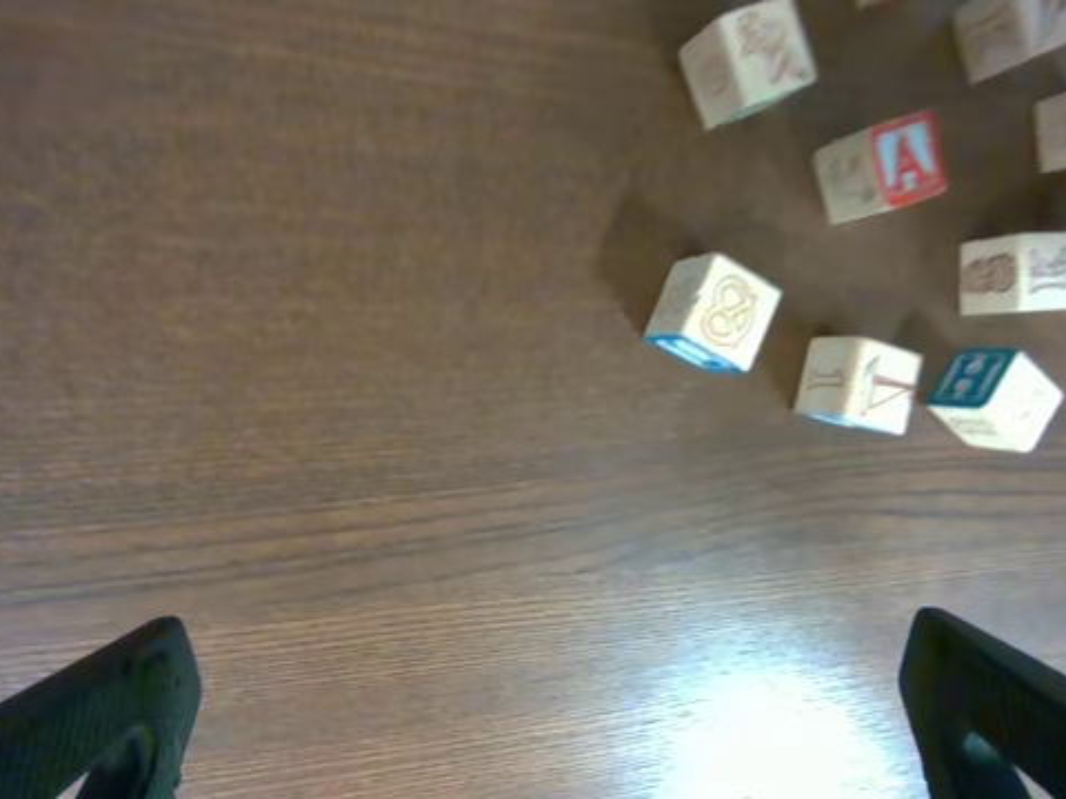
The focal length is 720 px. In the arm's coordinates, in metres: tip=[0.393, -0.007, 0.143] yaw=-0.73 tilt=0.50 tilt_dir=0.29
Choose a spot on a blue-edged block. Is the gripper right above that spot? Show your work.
Blue-edged block: at (678, 345)
Spot straight below the gripper: (422, 483)
Gap right in the image ≈ 0.086 m
Gap up in the image ≈ 0.048 m
Image right, in the arm's axes = (cos(yaw), sin(yaw)) = (cos(-0.73), sin(-0.73)) = (0.745, -0.667)
Image up, in the arm's axes = (-sin(yaw), cos(yaw)) = (0.667, 0.745)
Move = gap right × image right + gap up × image up = 0.086 × (0.745, -0.667) + 0.048 × (0.667, 0.745) = (0.096, -0.022) m
Target = tip + move = (0.393, -0.007) + (0.096, -0.022) = (0.489, -0.029) m
Length of the move = √(0.096² + (-0.022)²) = 0.098 m
Lined up (within 0.02 m)? 0.098 ≥ 0.02, so no
